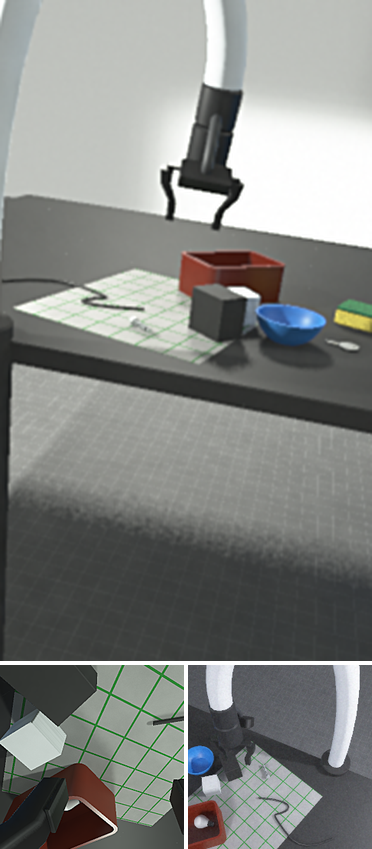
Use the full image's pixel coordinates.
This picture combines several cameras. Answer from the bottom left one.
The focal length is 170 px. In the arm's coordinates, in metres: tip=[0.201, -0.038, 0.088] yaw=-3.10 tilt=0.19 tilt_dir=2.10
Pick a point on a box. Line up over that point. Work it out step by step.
Box: pixel (47, 680)
Spot straight below the gripper: (108, 696)
Offset right in the image: about -0.044 m
Offset up in the image: about 0.031 m
Image right, in the arm's axes = (cos(yaw), sin(yaw)) = (cos(-3.10), sin(-3.10)) = (-0.999, -0.042)
Image up, in the arm's axes = (-sin(yaw), cos(yaw)) = (0.042, -0.999)
Move = offset right * image right + offset up * image up = -0.044 * (-0.999, -0.042) + 0.031 * (0.042, -0.999) = (0.045, -0.029) m
New position = tip + move = (0.201, -0.038) + (0.045, -0.029) = (0.246, -0.067) m
Length of the move = sqrt(0.045^2 + (-0.029)^2) = 0.054 m
Lined up before moving (within 0.02 m)? 0.054 >= 0.02, so no
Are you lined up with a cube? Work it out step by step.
Cube: pixel (34, 740)
Spot straight below the gripper: (108, 696)
Offset right in the image: about -0.076 m
Offset up in the image: about -0.027 m
Image right, in the arm's axes = (cos(yaw), sin(yaw)) = (cos(-3.10), sin(-3.10)) = (-0.999, -0.042)
Image up, in the arm's axes = (-sin(yaw), cos(yaw)) = (0.042, -0.999)
Move = offset right * image right + offset up * image up = -0.076 * (-0.999, -0.042) + (-0.027) * (0.042, -0.999) = (0.075, 0.030) m
New position = tip + move = (0.201, -0.038) + (0.075, 0.030) = (0.276, -0.008) m
Length of the move = sqrt(0.075^2 + 0.030^2) = 0.081 m
Lined up (within 0.02 m)? 0.081 >= 0.02, so no
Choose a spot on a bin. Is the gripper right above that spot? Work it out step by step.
Bin: pixel (80, 817)
Spot straight below the gripper: (108, 696)
Offset right in the image: about -0.060 m
Offset up in the image: about -0.210 m
Image right, in the arm's axes = (cos(yaw), sin(yaw)) = (cos(-3.10), sin(-3.10)) = (-0.999, -0.042)
Image up, in the arm's axes = (-sin(yaw), cos(yaw)) = (0.042, -0.999)
Move = offset right * image right + offset up * image up = -0.060 * (-0.999, -0.042) + (-0.210) * (0.042, -0.999) = (0.051, 0.212) m
New position = tip + move = (0.201, -0.038) + (0.051, 0.212) = (0.252, 0.174) m
Length of the move = sqrt(0.051^2 + 0.212^2) = 0.218 m
Lined up (within 0.02 m)? 0.218 >= 0.02, so no
